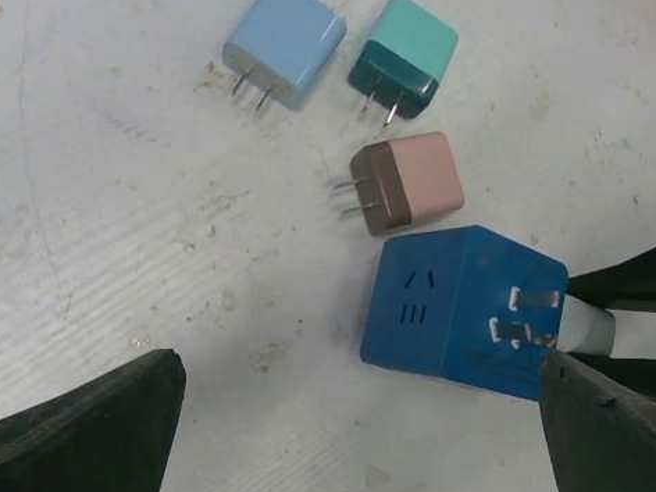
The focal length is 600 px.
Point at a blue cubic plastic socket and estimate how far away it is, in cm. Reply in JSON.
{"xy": [453, 271], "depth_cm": 23.3}
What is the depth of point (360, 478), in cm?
29.5
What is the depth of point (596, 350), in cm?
27.4
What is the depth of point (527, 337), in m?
0.240
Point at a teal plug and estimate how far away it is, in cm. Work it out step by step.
Location: (396, 74)
Endpoints: (382, 103), (429, 11)
Size in pixels = sqrt((429 - 382)^2 + (103 - 11)^2) = 103 px
Physical size ≈ 5.0 cm
Depth = focal length * physical size / size in pixels = 600 * 5.0 / 103 = 29.1 cm
